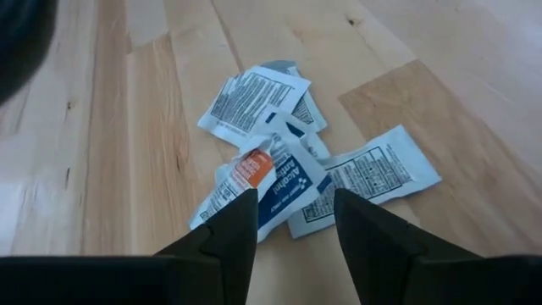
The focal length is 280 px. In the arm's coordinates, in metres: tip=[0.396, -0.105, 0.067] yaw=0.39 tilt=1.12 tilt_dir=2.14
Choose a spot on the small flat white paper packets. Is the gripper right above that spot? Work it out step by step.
Small flat white paper packets: at (296, 165)
Spot straight below the gripper: (302, 210)
Error right in the image: about 0.001 m
Error up in the image: about 0.018 m
Image right, in the arm's axes = (cos(yaw), sin(yaw)) = (cos(0.39), sin(0.39)) = (0.925, 0.380)
Image up, in the arm's axes = (-sin(yaw), cos(yaw)) = (-0.380, 0.925)
Move = error right * image right + error up * image up = 0.001 * (0.925, 0.380) + 0.018 * (-0.380, 0.925) = (-0.006, 0.017) m
Goal = tip + move = (0.396, -0.105) + (-0.006, 0.017) = (0.390, -0.088) m
Distance to move = sqrt((-0.006)^2 + 0.017^2) = 0.018 m
Lined up (within 0.02 m)? 0.018 < 0.02, so yes
